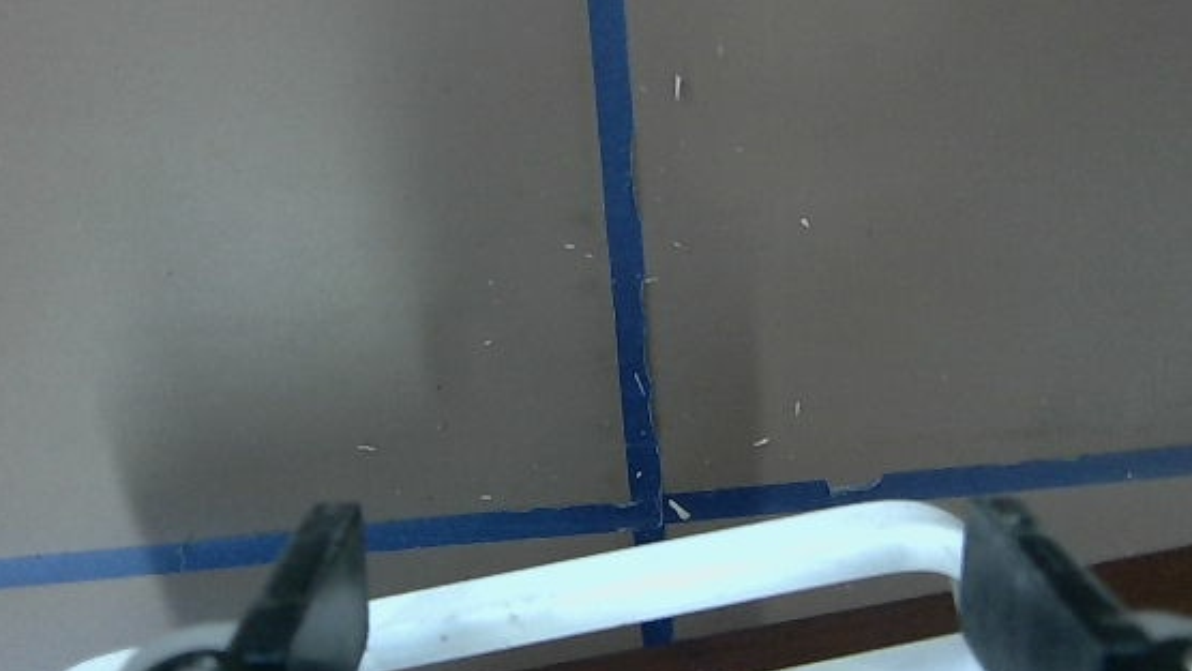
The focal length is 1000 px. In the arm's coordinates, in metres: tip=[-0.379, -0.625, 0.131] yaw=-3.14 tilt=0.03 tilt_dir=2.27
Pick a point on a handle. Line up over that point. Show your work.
Handle: pixel (597, 594)
Spot straight below the gripper: (633, 300)
Offset right in the image ≈ -0.010 m
Offset up in the image ≈ -0.020 m
Image right, in the arm's axes = (cos(yaw), sin(yaw)) = (cos(-3.14), sin(-3.14)) = (-1.000, -0.002)
Image up, in the arm's axes = (-sin(yaw), cos(yaw)) = (0.002, -1.000)
Move = offset right × image right + offset up × image up = -0.010 × (-1.000, -0.002) + (-0.020) × (0.002, -1.000) = (0.010, 0.020) m
New position = tip + move = (-0.379, -0.625) + (0.010, 0.020) = (-0.369, -0.605) m
Distance to move = √(0.010² + 0.020²) = 0.022 m
Lined up before the move (within 0.02 m)? 0.022 ≥ 0.02, so no
